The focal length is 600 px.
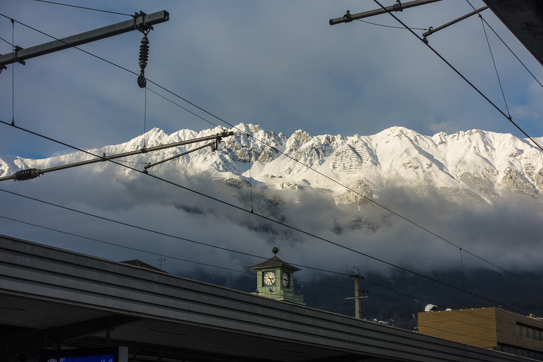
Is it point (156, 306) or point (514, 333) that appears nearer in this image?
point (156, 306)

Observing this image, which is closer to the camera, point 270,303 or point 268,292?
point 270,303

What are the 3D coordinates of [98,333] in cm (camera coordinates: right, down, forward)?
(-619, 546, 2142)

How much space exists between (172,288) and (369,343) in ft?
44.7

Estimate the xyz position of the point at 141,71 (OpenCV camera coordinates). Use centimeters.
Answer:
(-256, -216, 1178)

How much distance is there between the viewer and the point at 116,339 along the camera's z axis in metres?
23.5

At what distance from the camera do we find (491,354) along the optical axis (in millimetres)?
42656

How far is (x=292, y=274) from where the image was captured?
2068 inches

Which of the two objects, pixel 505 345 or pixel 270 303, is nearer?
pixel 270 303

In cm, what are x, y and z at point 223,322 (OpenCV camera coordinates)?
(-174, 513, 2170)

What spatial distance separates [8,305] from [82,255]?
8.89 ft

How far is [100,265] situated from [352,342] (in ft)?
49.4

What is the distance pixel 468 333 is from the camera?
2489 inches

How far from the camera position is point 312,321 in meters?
26.3

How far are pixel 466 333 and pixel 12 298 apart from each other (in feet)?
184

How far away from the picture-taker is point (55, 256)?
16.5 m

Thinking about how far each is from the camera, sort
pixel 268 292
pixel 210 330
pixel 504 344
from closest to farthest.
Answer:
pixel 210 330, pixel 268 292, pixel 504 344

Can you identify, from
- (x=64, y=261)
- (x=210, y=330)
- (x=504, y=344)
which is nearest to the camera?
(x=64, y=261)

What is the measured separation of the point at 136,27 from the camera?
11172mm

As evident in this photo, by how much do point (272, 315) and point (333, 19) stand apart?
14768mm

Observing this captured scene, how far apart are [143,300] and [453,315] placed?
53.1m

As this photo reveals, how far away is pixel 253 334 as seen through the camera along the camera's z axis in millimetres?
23031

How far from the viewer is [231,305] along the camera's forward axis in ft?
72.8
